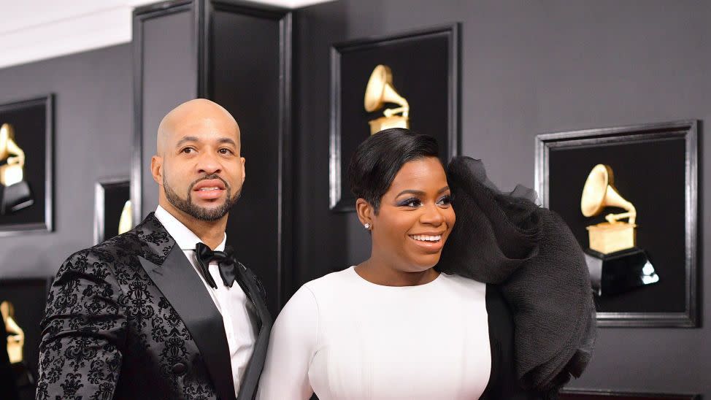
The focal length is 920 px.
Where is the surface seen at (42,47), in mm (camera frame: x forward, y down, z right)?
(6422, -1067, -2181)

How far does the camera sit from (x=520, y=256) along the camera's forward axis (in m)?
2.58

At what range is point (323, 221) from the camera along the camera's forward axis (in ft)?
16.8

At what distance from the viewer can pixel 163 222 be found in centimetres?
273

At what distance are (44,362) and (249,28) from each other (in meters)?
2.99

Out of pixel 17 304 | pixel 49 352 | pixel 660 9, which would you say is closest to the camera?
pixel 49 352

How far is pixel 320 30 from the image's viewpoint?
5.14 meters

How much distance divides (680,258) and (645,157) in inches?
18.6

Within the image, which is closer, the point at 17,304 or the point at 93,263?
the point at 93,263

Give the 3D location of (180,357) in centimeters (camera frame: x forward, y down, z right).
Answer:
(246, 42, -47)

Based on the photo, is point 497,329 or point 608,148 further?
point 608,148

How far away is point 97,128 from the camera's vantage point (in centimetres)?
615

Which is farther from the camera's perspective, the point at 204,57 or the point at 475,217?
the point at 204,57

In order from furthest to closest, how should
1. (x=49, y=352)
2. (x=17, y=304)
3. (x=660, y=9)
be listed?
(x=17, y=304), (x=660, y=9), (x=49, y=352)

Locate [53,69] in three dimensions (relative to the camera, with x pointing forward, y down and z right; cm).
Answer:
(643, -91, -211)

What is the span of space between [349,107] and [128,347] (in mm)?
2795

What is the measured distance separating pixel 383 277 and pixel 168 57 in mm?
2741

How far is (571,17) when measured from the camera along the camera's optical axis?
4336mm

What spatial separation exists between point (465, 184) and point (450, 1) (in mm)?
2307

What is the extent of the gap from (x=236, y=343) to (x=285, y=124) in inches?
102

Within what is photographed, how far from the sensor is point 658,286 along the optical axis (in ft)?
13.4

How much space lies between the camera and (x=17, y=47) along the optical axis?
6.52 meters

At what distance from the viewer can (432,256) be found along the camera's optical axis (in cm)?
247
